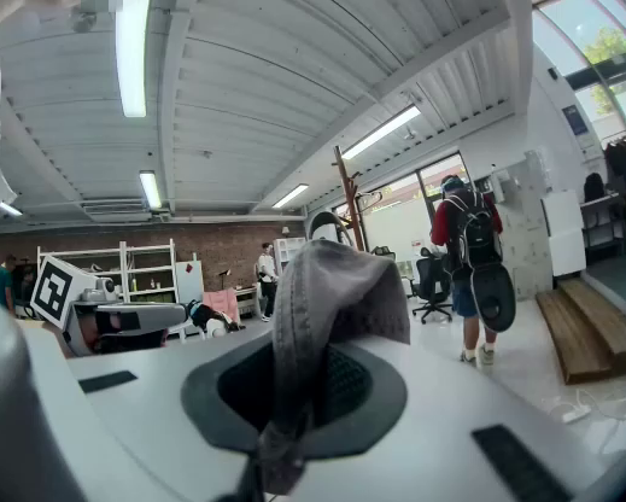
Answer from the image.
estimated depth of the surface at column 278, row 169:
307 centimetres.
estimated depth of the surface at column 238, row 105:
149 centimetres.
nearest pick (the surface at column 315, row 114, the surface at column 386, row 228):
The surface at column 315, row 114.
